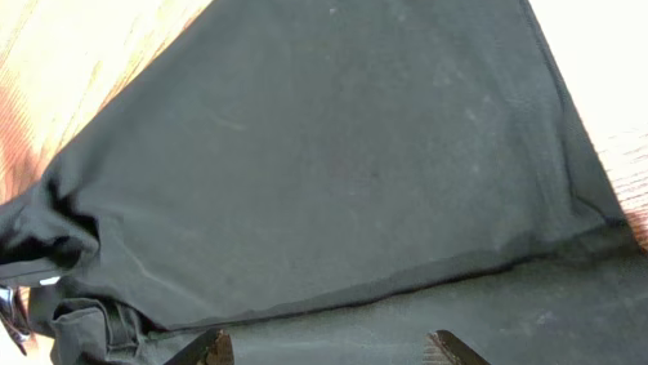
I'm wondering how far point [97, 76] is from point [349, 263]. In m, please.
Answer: About 0.270 m apart.
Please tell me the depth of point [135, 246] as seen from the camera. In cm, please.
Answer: That's 39.0 cm.
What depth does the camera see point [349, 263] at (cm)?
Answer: Maybe 26.7 cm.
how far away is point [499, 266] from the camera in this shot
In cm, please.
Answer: 21.7 cm.
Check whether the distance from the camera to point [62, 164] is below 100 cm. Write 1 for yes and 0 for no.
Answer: 1
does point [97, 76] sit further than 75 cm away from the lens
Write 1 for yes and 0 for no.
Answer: 0
